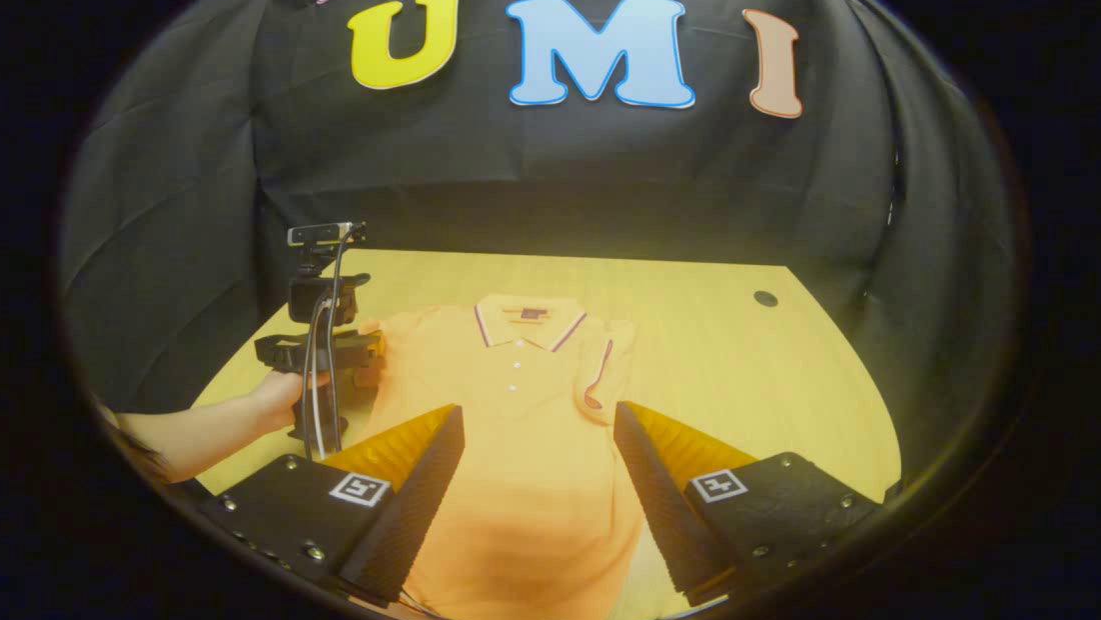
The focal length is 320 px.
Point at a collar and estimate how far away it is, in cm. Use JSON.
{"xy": [517, 317], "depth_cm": 49.1}
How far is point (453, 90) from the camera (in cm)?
53.6
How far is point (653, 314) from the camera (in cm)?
49.2
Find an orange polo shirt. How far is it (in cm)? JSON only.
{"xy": [548, 430], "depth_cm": 31.3}
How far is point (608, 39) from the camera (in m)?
0.439
